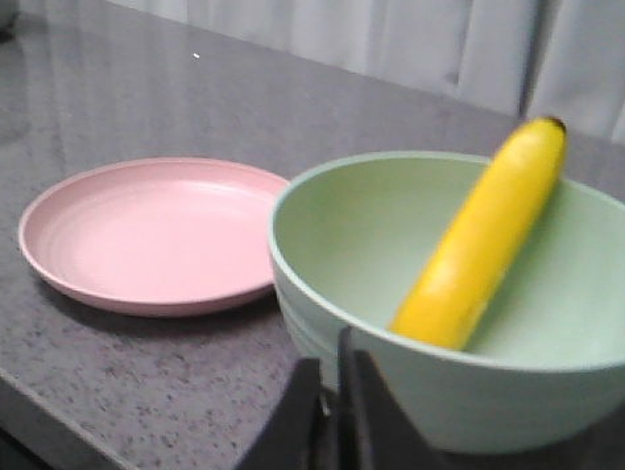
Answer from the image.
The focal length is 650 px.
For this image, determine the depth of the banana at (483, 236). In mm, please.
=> 354 millimeters
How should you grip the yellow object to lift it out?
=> Gently, around its raised upper end
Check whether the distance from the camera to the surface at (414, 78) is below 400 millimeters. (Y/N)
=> N
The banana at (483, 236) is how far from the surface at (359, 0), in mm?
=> 584 millimeters
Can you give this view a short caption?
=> Toy banana in a green bowl beside a pink plate
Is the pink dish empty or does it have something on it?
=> Empty
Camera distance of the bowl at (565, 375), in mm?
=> 230 millimeters
